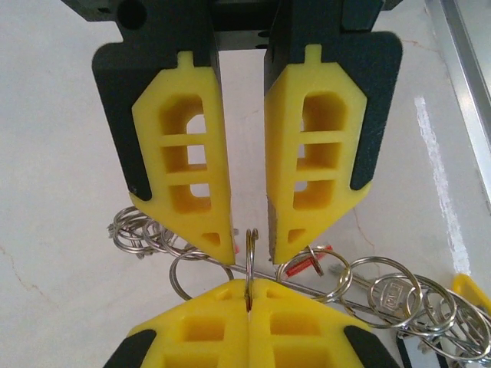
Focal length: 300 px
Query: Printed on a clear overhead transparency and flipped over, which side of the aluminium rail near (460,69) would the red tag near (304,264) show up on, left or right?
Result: right
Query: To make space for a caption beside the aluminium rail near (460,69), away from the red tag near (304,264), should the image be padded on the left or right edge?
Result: right
